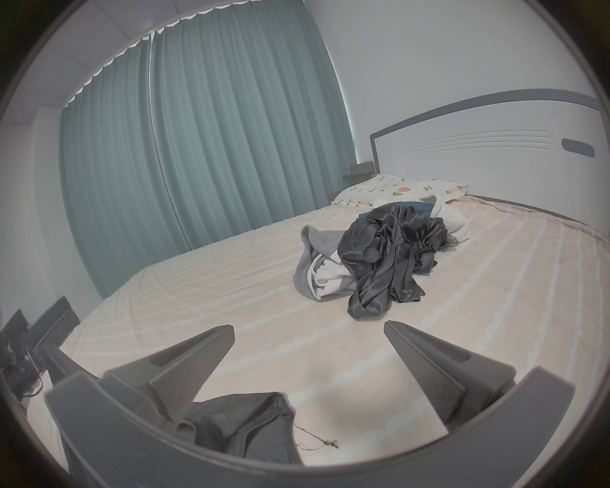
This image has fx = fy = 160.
The range from the camera to the surface at column 381, row 165 is 1084 mm.
The distance from the camera to the surface at column 325, row 256 is 304 mm.
Comparing the surface at column 277, row 131 with the surface at column 329, row 319, the object at greater depth is the surface at column 277, row 131.
